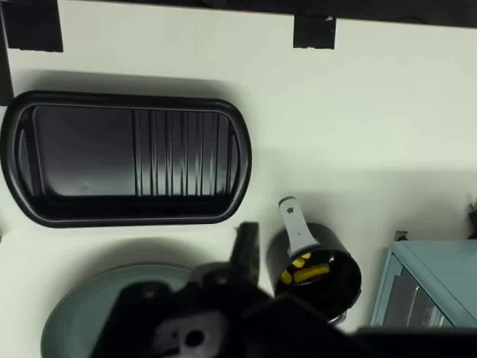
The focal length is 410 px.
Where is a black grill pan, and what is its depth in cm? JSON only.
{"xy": [125, 160], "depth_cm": 47.3}
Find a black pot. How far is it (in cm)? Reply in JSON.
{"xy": [341, 278], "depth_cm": 53.8}
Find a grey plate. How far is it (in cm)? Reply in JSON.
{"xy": [86, 317], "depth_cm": 54.6}
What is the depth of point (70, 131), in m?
0.443
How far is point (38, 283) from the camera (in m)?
0.509
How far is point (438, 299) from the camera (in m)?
0.469
